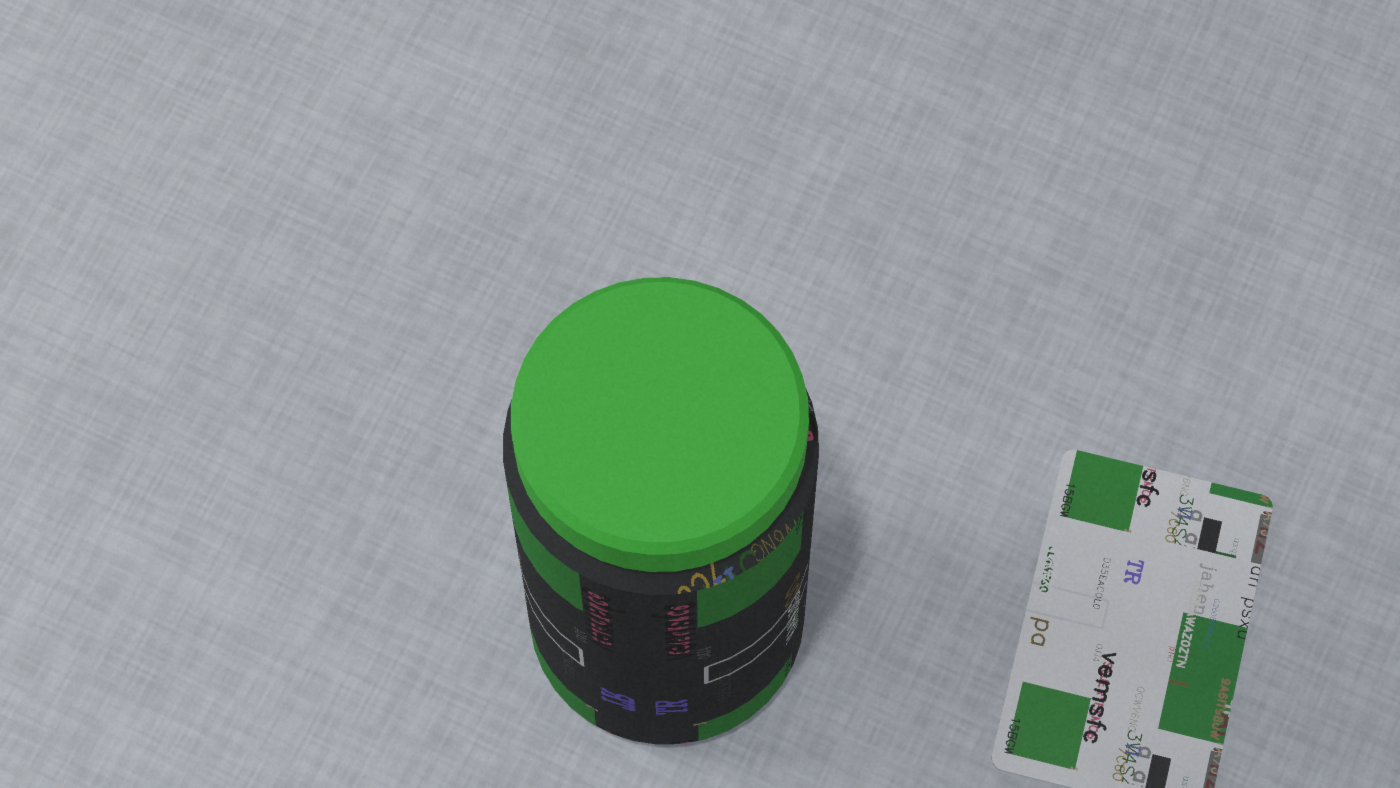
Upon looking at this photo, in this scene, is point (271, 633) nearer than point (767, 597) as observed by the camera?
No

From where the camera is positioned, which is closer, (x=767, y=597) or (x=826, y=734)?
(x=767, y=597)

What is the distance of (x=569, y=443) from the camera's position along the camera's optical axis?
688 millimetres

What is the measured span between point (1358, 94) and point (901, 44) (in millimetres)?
121

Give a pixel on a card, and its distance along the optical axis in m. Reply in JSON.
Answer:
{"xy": [1132, 628], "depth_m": 0.820}

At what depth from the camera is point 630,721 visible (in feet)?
2.588

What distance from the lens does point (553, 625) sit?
753 millimetres

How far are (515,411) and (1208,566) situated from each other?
216 mm

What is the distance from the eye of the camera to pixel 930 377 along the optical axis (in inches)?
33.30

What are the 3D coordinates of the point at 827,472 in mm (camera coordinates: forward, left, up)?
(836, -32, -20)

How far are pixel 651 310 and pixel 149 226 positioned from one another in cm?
21.2

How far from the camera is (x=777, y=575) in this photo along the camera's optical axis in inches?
28.35

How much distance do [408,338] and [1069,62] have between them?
0.190 meters

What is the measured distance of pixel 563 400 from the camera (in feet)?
2.269

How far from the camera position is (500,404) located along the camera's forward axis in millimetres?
843

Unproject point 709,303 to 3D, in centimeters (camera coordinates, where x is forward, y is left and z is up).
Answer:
(70.0, -0.2, 1.9)

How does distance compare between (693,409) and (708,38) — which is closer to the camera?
(693,409)

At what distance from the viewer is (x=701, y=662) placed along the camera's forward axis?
0.745 metres
